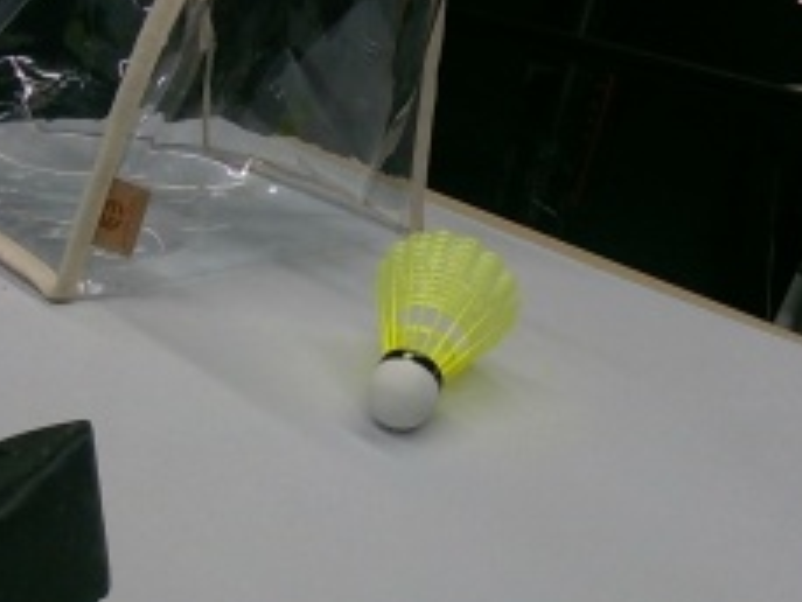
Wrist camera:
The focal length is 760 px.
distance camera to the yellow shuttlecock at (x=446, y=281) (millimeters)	308
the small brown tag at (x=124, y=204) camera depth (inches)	13.2
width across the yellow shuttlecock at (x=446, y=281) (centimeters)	5.5
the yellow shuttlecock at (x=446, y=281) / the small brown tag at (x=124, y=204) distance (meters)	0.148
